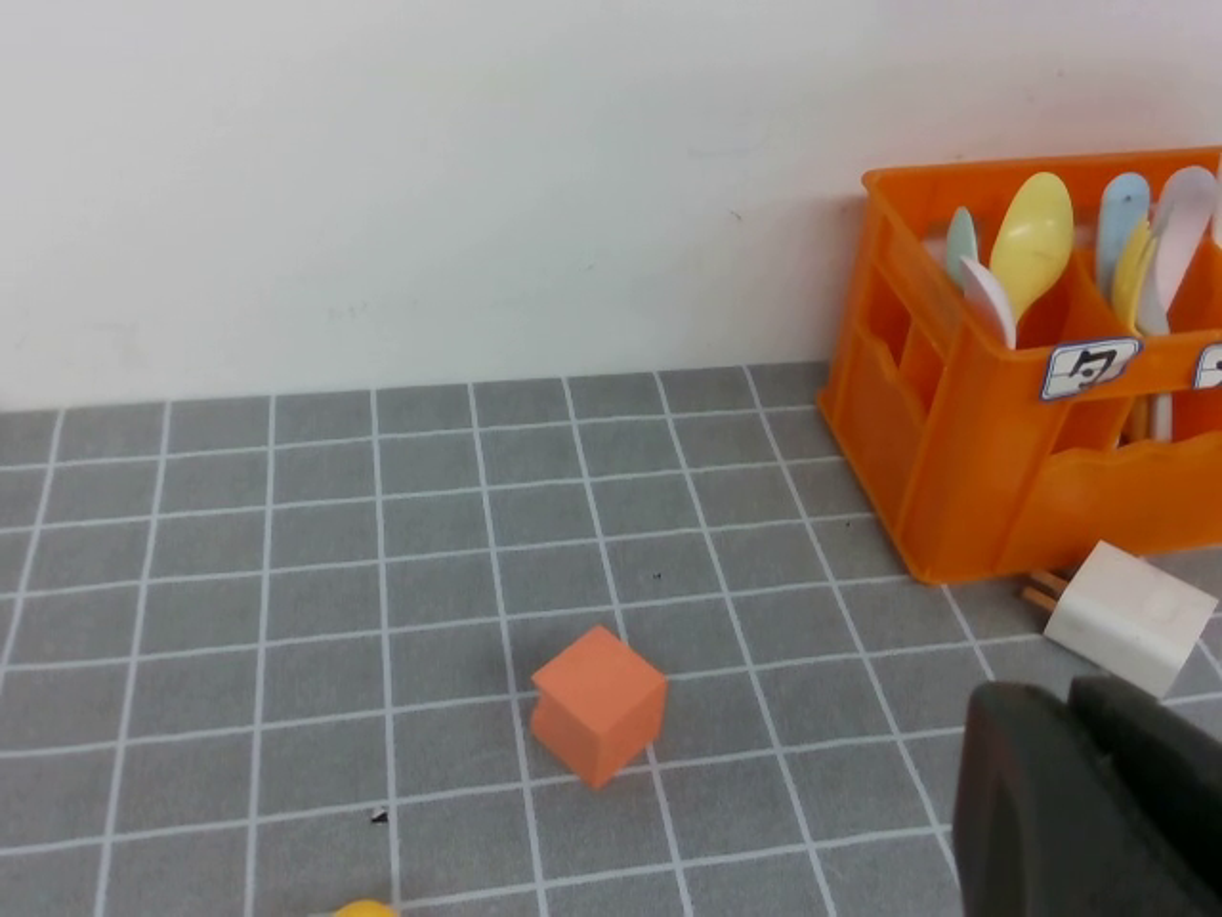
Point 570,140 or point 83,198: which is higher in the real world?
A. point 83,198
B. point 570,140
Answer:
B.
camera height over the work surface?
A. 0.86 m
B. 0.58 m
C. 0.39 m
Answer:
C.
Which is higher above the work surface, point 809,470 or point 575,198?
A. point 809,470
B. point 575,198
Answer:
B.
